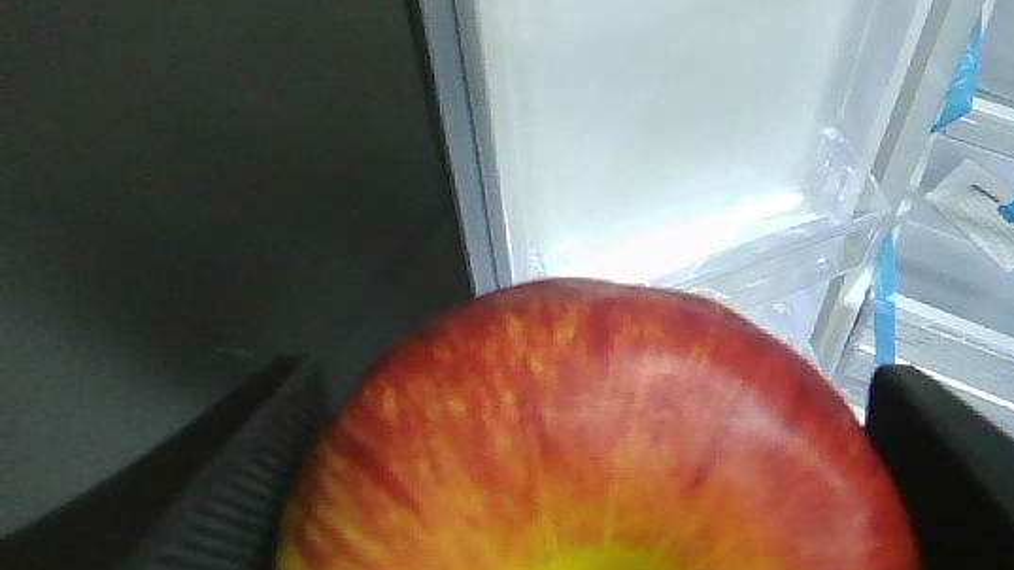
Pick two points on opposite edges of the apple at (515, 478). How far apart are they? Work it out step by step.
True size: about 6.2 cm
Edge pixels: (299, 478), (888, 478)
Size in the image = 888 - 299 = 589 px
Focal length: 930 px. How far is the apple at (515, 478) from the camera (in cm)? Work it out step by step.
Distance = focal length * true size / size in the image = 930 * 6.2 / 589 = 9.8 cm
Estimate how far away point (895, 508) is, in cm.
9.7
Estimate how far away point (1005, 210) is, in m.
1.214
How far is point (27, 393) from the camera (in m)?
1.492
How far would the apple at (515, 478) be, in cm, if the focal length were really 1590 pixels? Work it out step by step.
Distance = focal length * true size / size in the image = 1590 * 6.2 / 589 = 16.7 cm
